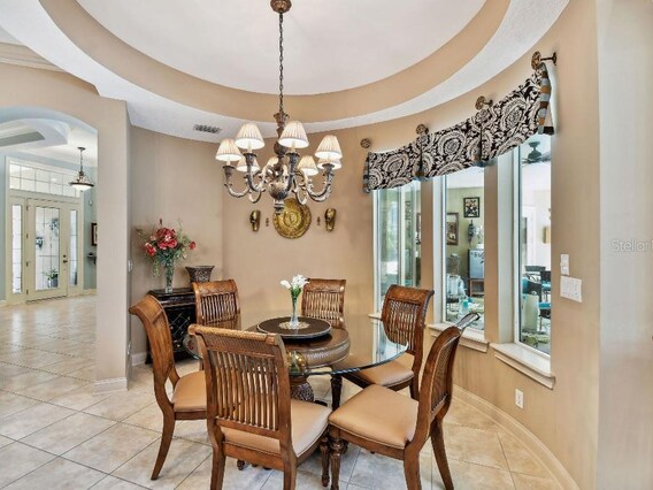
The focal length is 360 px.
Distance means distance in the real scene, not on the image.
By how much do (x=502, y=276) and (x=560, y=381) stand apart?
0.89m

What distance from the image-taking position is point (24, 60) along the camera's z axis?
2.91 meters

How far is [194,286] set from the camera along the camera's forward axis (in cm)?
296

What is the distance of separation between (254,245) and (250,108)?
164 centimetres

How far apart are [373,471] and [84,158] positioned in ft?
29.1

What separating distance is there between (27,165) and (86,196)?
167 cm

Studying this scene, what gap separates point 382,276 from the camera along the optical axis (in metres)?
4.11

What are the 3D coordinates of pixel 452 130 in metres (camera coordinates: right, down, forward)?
(1.07, -0.98, 3.08)

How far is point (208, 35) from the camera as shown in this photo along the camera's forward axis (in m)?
2.78

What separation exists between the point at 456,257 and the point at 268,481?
249 cm

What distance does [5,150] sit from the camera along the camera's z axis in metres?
6.52

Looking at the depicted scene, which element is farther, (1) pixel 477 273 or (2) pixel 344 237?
(2) pixel 344 237

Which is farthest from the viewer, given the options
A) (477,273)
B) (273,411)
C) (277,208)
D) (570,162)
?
(477,273)

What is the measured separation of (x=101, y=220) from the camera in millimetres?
3217

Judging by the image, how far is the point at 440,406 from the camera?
193 cm

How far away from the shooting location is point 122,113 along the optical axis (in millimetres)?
3286

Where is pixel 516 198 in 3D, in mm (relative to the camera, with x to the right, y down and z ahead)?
(1476, -363, 2830)

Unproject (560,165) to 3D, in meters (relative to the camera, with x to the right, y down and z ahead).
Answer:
(1.37, -0.47, 2.14)

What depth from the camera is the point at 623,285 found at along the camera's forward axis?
5.68 feet

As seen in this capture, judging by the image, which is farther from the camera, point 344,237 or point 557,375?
point 344,237

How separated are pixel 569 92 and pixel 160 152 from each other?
13.1 feet

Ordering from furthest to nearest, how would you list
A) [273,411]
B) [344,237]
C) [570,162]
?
[344,237], [570,162], [273,411]
